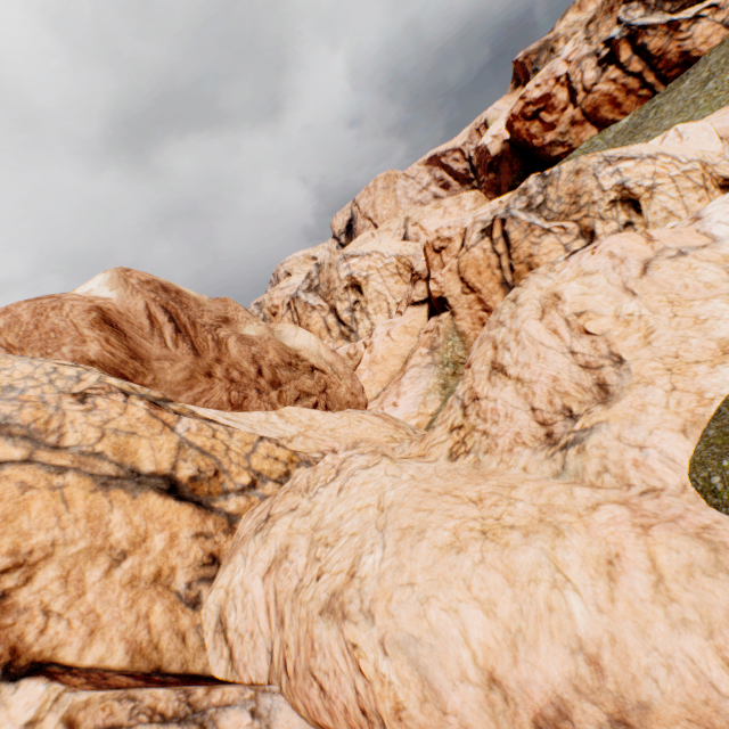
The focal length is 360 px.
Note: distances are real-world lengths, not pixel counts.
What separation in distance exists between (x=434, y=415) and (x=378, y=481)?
15384 mm

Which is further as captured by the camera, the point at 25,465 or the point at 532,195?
the point at 532,195

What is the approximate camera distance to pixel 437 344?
2284 centimetres

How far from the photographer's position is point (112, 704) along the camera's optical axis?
12.6 ft

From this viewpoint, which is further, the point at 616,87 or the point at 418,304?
the point at 616,87

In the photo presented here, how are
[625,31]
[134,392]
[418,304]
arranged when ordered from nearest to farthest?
[134,392], [418,304], [625,31]

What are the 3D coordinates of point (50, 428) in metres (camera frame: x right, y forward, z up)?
(-5.53, 6.42, -1.13)

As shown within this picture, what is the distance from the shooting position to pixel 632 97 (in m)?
44.8

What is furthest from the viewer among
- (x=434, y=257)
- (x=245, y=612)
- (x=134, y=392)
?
(x=434, y=257)

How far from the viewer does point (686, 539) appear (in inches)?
115

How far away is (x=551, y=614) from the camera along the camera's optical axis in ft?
9.48

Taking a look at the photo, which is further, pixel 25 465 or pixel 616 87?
pixel 616 87

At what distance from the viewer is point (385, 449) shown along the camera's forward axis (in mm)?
6473

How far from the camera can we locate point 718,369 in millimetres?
4082

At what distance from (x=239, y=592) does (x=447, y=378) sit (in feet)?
60.4

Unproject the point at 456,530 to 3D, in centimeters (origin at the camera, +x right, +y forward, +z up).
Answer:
(97, 386, -175)

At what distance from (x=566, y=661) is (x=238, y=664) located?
14.6ft

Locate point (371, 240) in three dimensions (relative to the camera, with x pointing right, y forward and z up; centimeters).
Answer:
(87, 4269, 1447)

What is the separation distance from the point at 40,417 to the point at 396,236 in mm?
55047

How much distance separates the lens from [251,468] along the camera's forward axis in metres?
8.51

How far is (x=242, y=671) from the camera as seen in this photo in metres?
4.98

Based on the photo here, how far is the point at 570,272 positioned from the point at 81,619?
8743 mm

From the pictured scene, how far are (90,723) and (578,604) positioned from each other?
482cm
